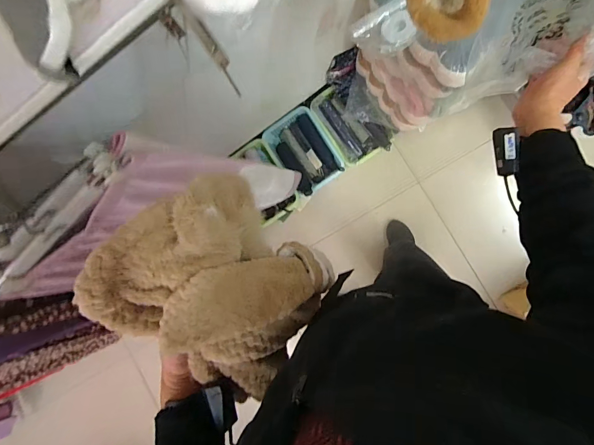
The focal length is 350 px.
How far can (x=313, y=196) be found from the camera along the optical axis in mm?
1547

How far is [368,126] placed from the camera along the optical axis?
143.3 centimetres

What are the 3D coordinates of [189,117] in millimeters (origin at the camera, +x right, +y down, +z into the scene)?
(-338, -340, 1162)

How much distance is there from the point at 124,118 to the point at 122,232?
58.5 cm

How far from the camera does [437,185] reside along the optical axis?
1.471 meters

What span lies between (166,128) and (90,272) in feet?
2.483

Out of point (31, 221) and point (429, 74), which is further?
point (429, 74)

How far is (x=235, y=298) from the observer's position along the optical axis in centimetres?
46.2

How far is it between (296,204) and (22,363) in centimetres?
109.8

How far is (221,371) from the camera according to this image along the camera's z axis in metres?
0.514

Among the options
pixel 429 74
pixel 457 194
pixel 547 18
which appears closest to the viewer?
pixel 547 18

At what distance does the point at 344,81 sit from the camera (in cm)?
141.1

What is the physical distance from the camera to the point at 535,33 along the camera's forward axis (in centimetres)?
55.2

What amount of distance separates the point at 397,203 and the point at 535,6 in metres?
1.015

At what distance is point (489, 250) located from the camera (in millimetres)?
1413

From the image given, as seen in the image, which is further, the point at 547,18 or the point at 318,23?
the point at 318,23

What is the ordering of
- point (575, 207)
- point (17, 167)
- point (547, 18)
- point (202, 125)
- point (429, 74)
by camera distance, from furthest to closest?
point (202, 125)
point (429, 74)
point (17, 167)
point (547, 18)
point (575, 207)

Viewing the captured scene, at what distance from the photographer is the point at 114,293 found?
1.562ft

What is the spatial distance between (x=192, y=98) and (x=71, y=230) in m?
0.625

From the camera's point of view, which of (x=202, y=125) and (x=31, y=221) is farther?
(x=202, y=125)

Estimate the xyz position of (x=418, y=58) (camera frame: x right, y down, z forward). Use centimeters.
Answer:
(36.1, -48.4, 98.2)

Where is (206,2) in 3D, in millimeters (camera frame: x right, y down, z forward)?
(-93, -232, 371)

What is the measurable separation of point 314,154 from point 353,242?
431mm
